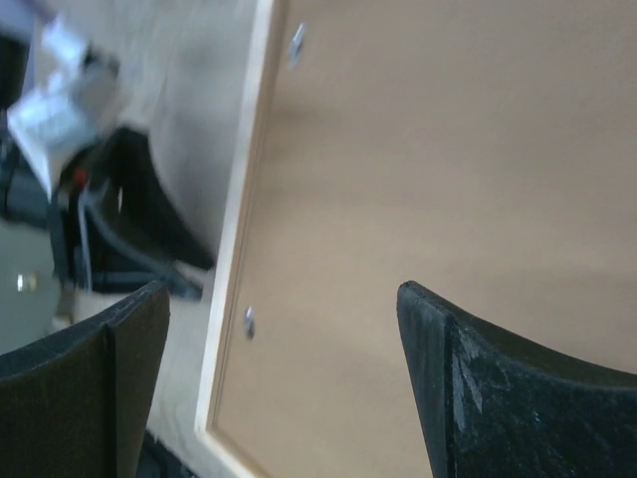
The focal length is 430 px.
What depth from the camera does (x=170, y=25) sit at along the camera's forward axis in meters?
0.353

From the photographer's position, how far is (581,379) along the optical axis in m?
0.069

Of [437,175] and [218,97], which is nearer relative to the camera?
[437,175]

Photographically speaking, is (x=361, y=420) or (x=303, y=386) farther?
(x=303, y=386)

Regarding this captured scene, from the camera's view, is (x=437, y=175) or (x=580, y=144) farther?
(x=437, y=175)

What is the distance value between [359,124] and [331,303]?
0.109 metres

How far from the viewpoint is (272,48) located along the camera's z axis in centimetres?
28.7

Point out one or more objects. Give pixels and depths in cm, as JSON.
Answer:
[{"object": "moulding", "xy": [241, 189], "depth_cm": 30.5}, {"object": "board", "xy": [474, 149], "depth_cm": 21.8}]

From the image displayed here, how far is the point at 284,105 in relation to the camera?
284mm

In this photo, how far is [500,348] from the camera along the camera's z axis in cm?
9.0

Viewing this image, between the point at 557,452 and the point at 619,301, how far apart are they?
0.505 feet

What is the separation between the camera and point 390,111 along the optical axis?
0.793 feet

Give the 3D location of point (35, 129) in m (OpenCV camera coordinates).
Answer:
(-0.148, -0.057, 0.215)

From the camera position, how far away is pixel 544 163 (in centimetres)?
20.0

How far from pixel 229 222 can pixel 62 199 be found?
113mm

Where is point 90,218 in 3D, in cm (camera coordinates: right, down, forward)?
(-14.2, -1.3, 25.8)

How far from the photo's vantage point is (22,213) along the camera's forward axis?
26.1cm

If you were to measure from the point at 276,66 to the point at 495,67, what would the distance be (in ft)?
0.459
